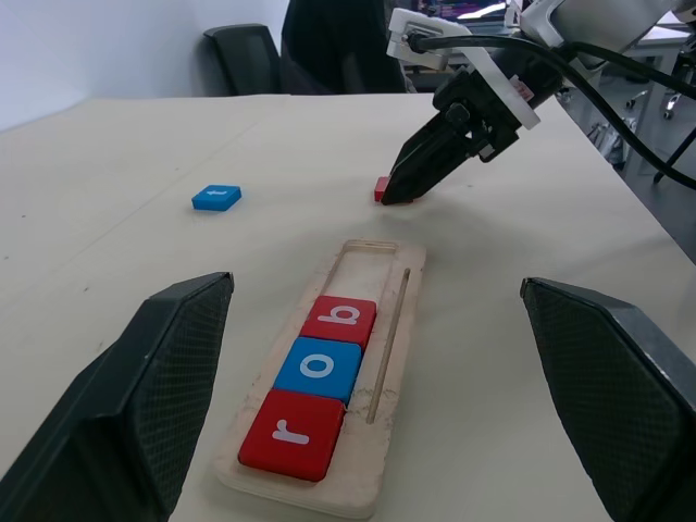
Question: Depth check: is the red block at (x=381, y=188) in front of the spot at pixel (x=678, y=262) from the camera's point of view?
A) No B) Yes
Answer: A)

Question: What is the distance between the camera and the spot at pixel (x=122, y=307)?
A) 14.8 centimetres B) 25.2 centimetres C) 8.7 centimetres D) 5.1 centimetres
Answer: B)

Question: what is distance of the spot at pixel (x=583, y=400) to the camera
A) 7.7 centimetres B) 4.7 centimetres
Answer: A)

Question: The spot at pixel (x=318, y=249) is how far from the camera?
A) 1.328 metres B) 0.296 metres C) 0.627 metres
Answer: B)

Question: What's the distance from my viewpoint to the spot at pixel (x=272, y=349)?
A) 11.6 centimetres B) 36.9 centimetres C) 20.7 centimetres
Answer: C)

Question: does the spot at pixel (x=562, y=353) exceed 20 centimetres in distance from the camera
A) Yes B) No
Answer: B)

